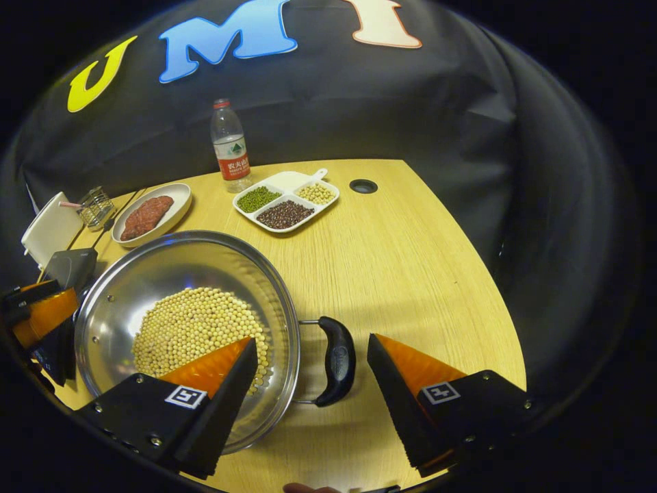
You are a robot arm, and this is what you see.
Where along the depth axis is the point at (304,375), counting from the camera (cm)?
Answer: 17.1
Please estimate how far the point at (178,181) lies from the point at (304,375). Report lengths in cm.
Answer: 61.4
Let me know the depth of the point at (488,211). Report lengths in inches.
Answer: 19.6
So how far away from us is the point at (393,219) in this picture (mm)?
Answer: 334
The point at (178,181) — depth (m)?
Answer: 0.485
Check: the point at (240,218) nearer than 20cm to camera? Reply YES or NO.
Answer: NO
